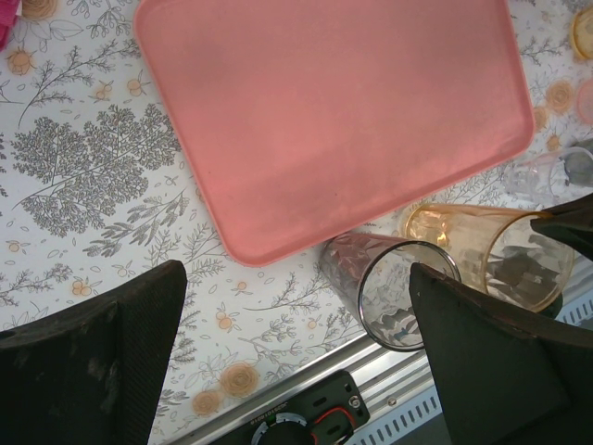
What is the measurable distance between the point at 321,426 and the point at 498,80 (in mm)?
439

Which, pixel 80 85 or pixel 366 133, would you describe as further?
pixel 366 133

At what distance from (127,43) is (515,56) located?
1.347ft

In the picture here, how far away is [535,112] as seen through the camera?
42.9 centimetres

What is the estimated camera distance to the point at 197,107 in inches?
13.50

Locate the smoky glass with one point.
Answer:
(389, 277)

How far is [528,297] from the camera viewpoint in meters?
0.288

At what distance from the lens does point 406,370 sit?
1.412 ft

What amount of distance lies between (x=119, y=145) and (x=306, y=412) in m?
0.336

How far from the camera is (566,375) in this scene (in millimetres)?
62

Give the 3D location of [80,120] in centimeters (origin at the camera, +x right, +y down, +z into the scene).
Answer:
(-19.3, -9.4, 32.6)

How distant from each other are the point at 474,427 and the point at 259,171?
0.300 meters

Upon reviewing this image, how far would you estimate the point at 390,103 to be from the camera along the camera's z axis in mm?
385

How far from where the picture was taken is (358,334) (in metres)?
0.411

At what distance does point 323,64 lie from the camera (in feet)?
1.197

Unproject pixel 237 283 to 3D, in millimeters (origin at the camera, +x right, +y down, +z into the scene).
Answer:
(-57, 62, 374)

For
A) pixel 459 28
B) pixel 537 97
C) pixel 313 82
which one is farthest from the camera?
pixel 537 97

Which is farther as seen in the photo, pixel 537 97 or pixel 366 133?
pixel 537 97
